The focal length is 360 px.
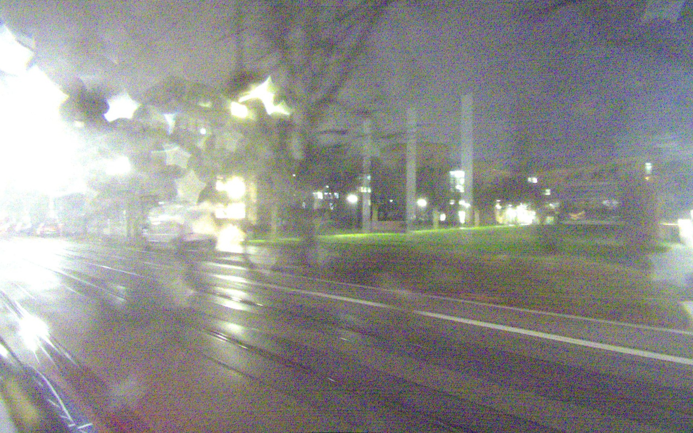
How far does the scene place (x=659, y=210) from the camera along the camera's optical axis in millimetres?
10293

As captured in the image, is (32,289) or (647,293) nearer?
(647,293)

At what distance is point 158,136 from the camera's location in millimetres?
53524

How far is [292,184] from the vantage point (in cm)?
3792

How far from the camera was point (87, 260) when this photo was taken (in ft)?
50.6

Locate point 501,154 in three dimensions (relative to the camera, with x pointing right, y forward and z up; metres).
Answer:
(11.79, 26.48, 4.37)

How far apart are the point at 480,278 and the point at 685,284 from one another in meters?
3.53

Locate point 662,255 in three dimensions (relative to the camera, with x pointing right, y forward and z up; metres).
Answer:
(10.05, 11.26, -1.23)

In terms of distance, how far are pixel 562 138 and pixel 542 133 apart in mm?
1915

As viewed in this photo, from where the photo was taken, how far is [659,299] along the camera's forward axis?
6159mm

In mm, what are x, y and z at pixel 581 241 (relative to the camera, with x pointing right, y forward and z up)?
(13646, 20440, -1459)

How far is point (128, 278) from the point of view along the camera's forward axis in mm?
10314

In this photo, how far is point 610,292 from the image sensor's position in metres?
6.54

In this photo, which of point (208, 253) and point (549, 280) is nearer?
point (549, 280)

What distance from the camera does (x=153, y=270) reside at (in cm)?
1170

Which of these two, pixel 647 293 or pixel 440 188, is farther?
pixel 440 188

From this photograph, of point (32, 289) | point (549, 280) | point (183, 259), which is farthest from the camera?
point (183, 259)

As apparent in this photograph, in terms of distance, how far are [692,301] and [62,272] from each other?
15464 millimetres

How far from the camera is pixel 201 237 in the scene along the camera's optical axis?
1806 cm

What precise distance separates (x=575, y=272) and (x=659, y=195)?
223 inches

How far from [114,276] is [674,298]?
503 inches

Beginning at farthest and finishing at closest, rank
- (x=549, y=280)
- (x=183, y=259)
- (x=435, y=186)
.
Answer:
1. (x=435, y=186)
2. (x=183, y=259)
3. (x=549, y=280)

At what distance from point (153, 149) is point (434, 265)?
56201 millimetres
